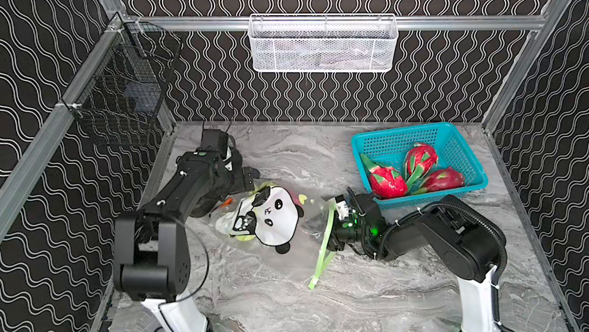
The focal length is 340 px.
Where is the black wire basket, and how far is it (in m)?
(127, 88), 0.927 m
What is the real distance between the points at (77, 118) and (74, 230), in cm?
26.0
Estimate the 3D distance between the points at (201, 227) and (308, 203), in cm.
32.2
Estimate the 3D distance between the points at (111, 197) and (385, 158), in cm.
83.3
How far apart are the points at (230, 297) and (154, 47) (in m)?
0.770
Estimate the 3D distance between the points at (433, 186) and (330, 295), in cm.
43.2
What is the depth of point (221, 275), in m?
0.886
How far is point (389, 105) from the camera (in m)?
1.217
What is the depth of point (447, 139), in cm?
110.2
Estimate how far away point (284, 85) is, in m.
1.154
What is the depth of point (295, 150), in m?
1.159
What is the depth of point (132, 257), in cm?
48.4
